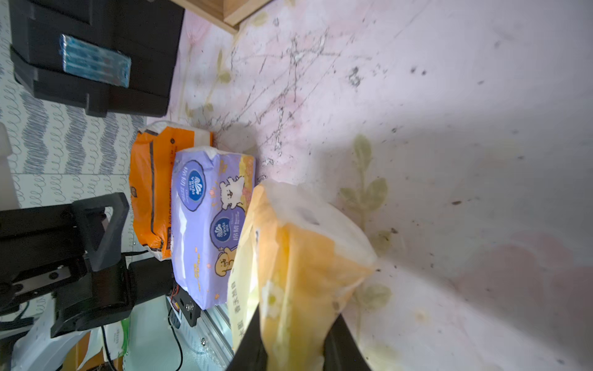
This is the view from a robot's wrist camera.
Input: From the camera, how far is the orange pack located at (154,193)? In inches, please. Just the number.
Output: 9.5
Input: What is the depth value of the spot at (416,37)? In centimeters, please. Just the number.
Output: 12.7
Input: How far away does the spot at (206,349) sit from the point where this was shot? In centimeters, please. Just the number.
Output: 30.5
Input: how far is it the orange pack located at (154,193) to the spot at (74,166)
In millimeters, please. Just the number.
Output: 413
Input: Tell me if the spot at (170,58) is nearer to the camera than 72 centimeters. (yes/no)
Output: yes
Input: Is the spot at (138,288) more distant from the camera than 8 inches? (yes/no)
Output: yes
